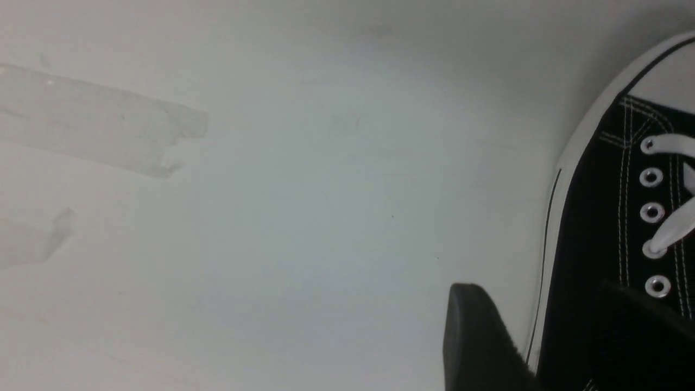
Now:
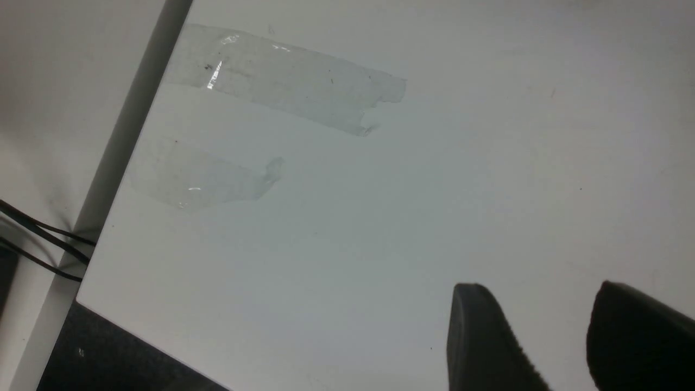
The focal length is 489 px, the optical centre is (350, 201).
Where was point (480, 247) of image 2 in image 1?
[302, 283]
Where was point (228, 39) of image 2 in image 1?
out of view
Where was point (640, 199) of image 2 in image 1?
[445, 217]
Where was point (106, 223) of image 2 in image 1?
out of view
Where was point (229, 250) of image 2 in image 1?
[15, 324]
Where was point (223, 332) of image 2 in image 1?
out of view
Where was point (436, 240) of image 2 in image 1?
[256, 282]
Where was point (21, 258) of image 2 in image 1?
out of view
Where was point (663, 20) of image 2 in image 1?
[448, 45]
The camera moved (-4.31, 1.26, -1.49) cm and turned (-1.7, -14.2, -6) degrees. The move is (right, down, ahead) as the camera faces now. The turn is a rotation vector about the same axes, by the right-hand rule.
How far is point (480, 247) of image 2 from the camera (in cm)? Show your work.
Match in image 1: (302, 283)
Lens distortion: small
Without the rotation = (302, 283) rotated by (1.7, 14.2, 6) degrees = (416, 269)
Parallax in x = 416 - 480 = -64 px
Pixels from centre = 416 - 350 = 66 px
Depth = (focal length · move right - pixels from centre · move ahead) / parallax = (489 · (-4.31) - 66 · (-1.49)) / (-64) = (-2107.59 - (-98.34)) / (-64) = -2009.25 / (-64) = 31.4 cm
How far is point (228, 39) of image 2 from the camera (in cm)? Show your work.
Match in image 1: out of view, so can't triangulate
Depth ≈ 37.4 cm
